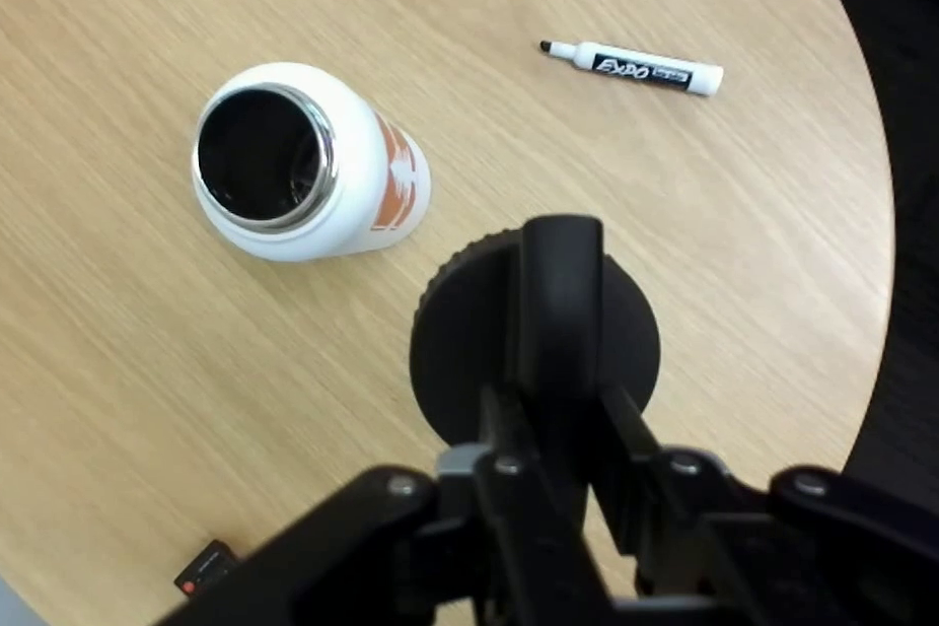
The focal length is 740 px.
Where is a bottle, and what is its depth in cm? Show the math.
Pixel: (357, 177)
Endpoints: (240, 249), (365, 100)
Apparent size = √((365 − 240)² + (249 − 100)²) = 194 px
Physical size ≈ 8.8 cm
Distance = focal length × physical size ÷ apparent size = 740 × 8.8 ÷ 194 = 33.6 cm
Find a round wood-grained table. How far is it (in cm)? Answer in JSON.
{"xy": [66, 340], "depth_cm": 59.3}
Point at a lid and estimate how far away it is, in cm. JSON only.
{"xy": [472, 334], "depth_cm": 19.4}
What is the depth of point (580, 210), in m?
0.516
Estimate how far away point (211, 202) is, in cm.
32.3
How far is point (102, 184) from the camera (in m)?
0.568
